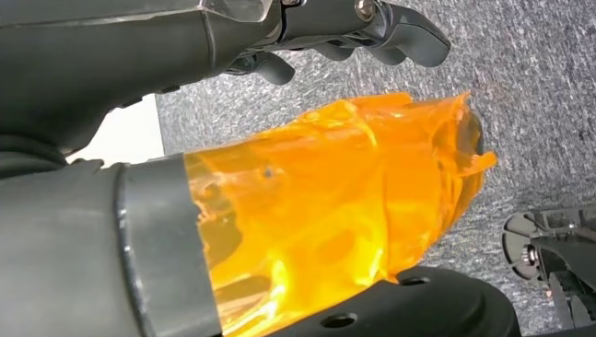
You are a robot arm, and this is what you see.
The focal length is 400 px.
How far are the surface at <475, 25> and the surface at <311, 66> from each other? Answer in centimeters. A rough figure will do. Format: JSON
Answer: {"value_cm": 32}
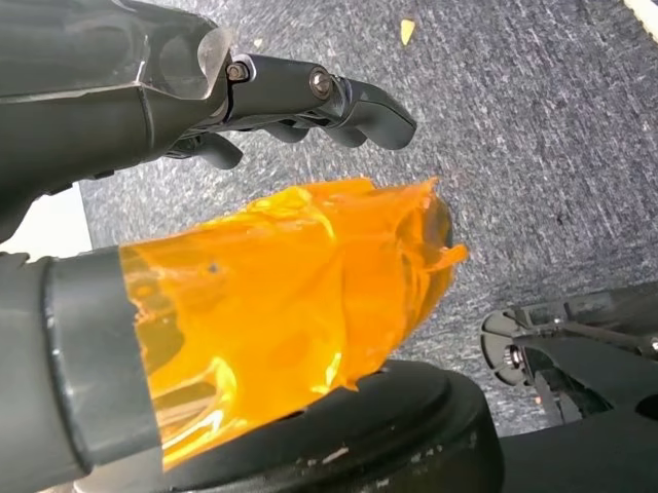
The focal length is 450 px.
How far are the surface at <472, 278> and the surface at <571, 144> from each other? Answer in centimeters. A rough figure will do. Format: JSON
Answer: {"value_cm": 18}
